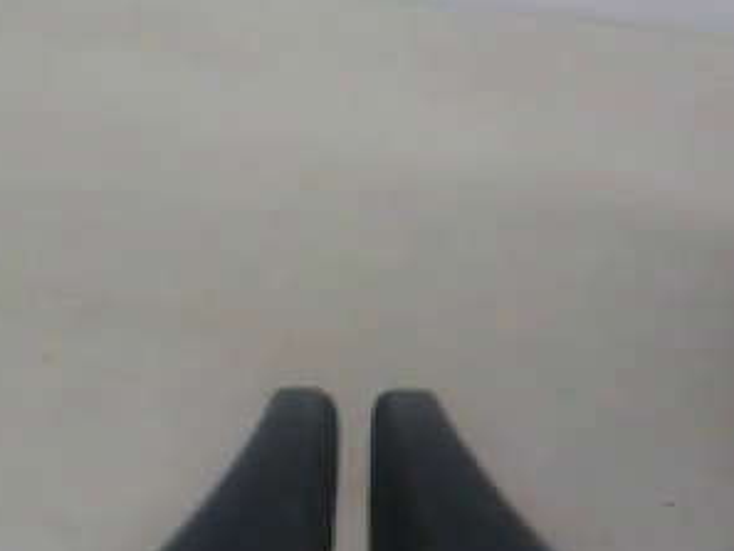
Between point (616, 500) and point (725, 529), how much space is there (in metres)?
0.033

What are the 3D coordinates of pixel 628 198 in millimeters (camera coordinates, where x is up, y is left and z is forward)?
(33, -114, 527)

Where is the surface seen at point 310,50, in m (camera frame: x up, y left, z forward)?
(0.113, 0.029, 0.607)

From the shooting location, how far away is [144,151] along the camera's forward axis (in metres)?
0.508

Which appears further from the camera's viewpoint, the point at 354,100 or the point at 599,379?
the point at 354,100

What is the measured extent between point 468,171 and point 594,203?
0.056 m

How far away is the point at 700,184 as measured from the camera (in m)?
0.545

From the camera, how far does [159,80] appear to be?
0.560 m

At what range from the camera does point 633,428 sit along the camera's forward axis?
406 mm

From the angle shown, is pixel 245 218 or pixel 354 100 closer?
pixel 245 218

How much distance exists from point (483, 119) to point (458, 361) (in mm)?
181

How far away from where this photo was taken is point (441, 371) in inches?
16.41

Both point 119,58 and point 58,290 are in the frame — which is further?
point 119,58

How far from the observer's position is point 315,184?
50.4 centimetres

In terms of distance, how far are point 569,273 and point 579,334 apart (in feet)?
0.127

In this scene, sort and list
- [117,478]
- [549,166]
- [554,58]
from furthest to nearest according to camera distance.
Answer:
[554,58] > [549,166] > [117,478]

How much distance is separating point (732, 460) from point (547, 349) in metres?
0.072

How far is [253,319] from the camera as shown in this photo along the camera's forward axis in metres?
0.427

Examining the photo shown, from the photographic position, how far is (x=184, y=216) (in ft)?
1.553

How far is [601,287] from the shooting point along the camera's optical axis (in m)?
0.469

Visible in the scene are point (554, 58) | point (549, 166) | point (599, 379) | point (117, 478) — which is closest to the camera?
point (117, 478)

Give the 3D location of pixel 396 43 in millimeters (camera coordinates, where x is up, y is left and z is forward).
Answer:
(121, -15, 628)
